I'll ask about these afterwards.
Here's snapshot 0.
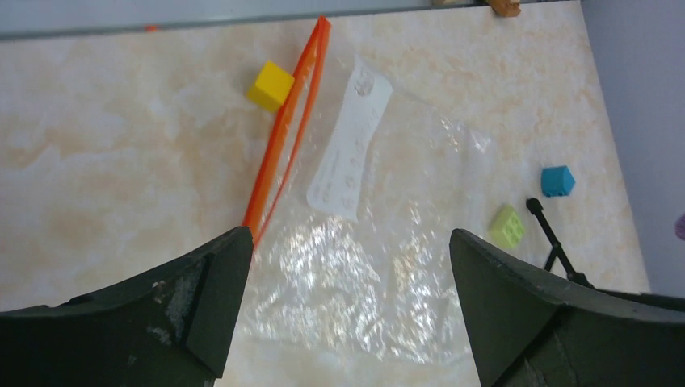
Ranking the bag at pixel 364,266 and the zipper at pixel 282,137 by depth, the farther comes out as the bag.
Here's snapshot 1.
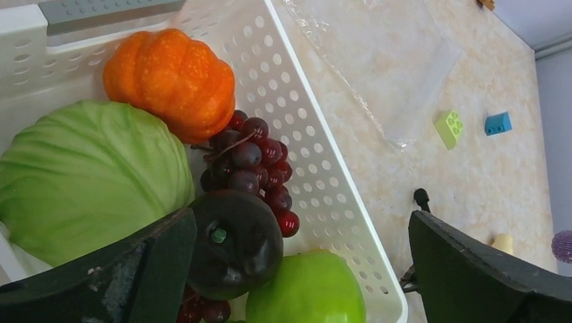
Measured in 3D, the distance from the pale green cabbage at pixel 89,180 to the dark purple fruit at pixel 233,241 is 7.6 centimeters.
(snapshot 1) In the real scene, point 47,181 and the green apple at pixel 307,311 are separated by 15.0 centimeters, point to point.
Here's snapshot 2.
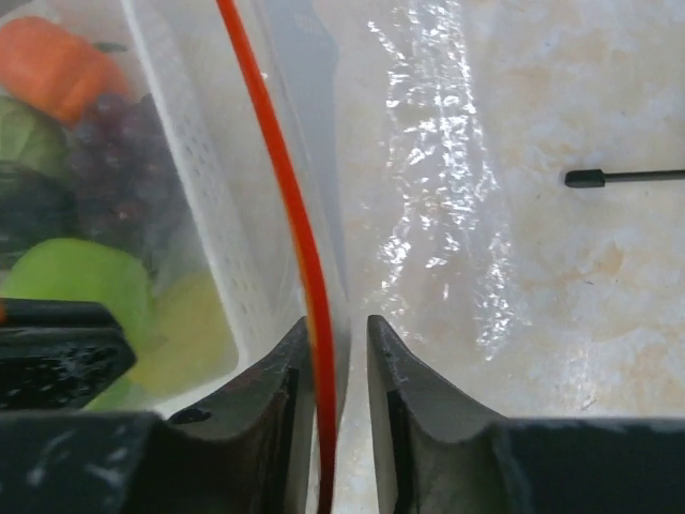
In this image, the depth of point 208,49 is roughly 35.7 centimeters.
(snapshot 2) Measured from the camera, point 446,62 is 31.6 centimeters away.
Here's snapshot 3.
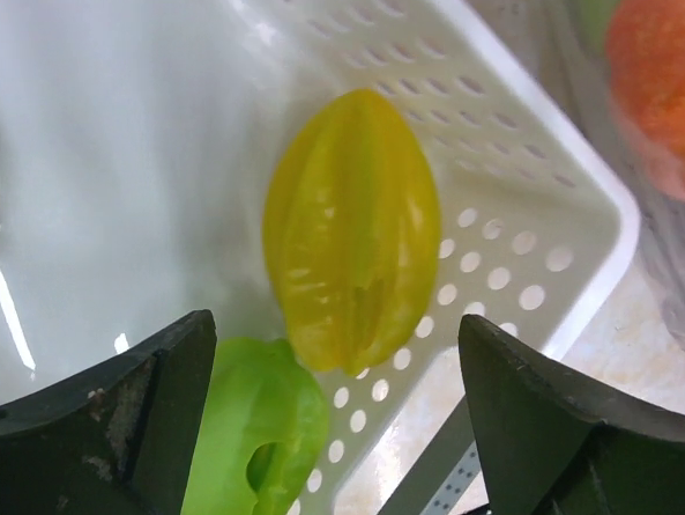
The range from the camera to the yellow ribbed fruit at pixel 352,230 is 15.7 centimeters.
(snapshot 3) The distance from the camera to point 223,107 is 17.2 centimeters.
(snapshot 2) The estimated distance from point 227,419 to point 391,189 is 25.9 centimeters.
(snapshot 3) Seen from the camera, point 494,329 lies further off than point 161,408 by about 2.2 centimeters.
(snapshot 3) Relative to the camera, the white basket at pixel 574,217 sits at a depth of 15.5 centimeters.
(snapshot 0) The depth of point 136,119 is 23.6 centimeters.
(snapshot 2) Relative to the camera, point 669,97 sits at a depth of 28.3 centimeters.
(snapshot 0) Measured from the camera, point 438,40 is 40.1 centimeters away.
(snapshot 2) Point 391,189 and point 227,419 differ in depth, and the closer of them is point 227,419.
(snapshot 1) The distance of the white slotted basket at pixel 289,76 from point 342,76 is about 16.3 centimeters.
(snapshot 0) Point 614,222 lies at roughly 60.4 centimeters from the camera.
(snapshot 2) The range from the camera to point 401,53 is 32.4 centimeters.
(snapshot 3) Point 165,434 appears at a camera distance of 10.8 centimeters.
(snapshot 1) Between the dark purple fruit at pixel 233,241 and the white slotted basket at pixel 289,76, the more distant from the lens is the white slotted basket.
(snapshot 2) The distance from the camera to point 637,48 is 29.0 centimeters.
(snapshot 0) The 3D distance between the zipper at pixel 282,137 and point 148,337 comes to 21.3 centimeters.
